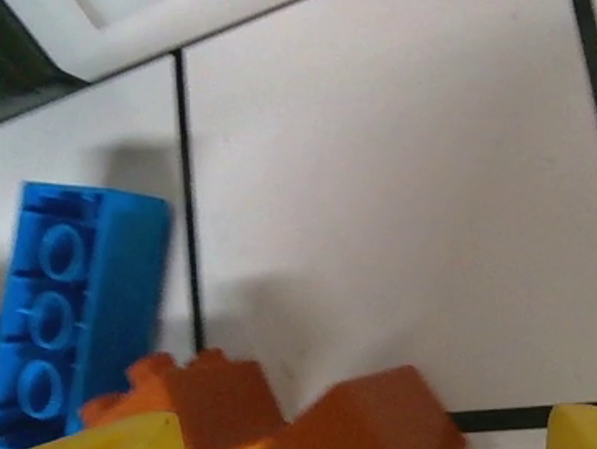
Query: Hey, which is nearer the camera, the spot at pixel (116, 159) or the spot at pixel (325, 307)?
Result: The spot at pixel (325, 307)
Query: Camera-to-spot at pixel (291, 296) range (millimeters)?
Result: Roughly 147 millimetres
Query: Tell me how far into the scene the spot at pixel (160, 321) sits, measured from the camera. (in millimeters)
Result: Roughly 167 millimetres
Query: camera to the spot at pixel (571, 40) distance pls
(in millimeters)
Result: Roughly 119 millimetres
